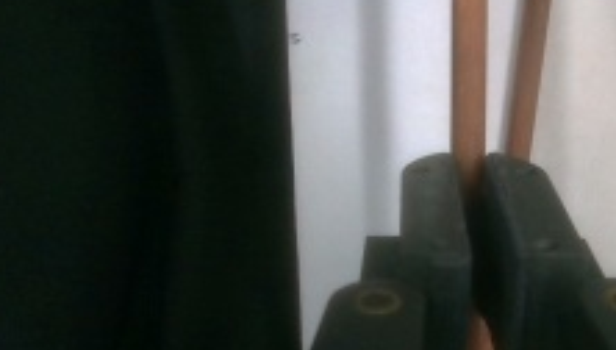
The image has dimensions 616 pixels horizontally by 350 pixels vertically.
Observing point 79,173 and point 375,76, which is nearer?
point 375,76

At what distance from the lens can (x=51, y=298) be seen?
205 mm

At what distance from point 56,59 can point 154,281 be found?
0.078 m

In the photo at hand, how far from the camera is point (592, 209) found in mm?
150

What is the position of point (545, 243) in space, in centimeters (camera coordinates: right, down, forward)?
(3.1, 0.9, 7.5)

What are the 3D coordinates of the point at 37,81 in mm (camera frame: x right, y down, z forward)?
(-82, -29, 204)

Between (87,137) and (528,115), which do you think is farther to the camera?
(87,137)

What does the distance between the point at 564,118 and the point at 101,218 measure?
14.7 cm

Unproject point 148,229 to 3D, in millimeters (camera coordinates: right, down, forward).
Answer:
(-52, 18, 214)

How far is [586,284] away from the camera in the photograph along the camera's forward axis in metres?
0.070

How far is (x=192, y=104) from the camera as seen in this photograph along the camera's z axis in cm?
21.5

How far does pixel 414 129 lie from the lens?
15.7 cm

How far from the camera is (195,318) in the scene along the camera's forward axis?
0.695 ft

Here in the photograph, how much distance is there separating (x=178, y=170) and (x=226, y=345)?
6.0 cm

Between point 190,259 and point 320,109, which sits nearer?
point 320,109

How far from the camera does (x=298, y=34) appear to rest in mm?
162

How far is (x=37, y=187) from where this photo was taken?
20.5cm

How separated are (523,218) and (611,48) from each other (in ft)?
0.311

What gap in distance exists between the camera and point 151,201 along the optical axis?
0.699ft

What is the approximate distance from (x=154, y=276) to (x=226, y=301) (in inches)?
1.03

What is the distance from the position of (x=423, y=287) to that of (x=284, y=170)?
0.097 m
